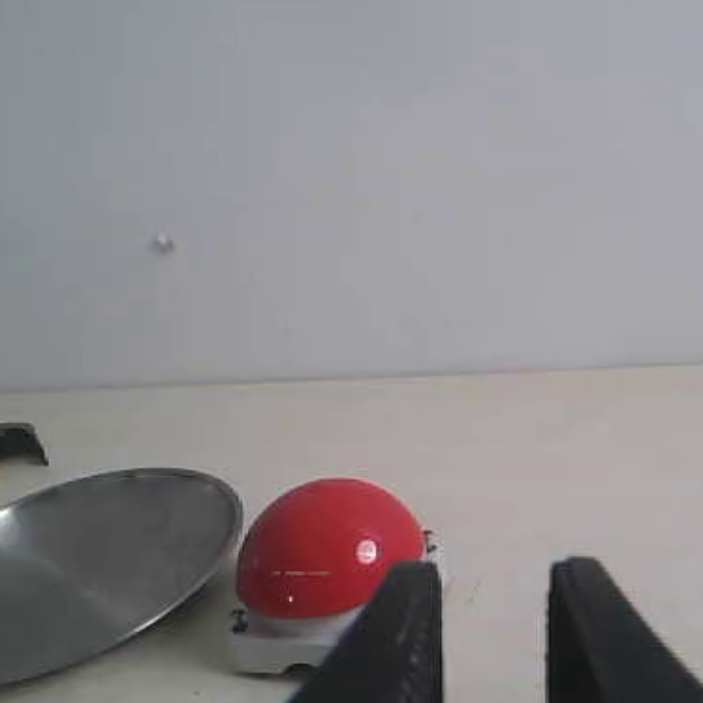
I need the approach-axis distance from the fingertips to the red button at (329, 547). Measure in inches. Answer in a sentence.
The approach-axis offset between the TCP and the red button at (329, 547) is 10.3 in.
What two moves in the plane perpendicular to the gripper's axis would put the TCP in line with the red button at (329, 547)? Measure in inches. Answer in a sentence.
The sideways and vertical offset from the gripper's axis to the red button at (329, 547) is 2.7 in to the left and 5.7 in down.
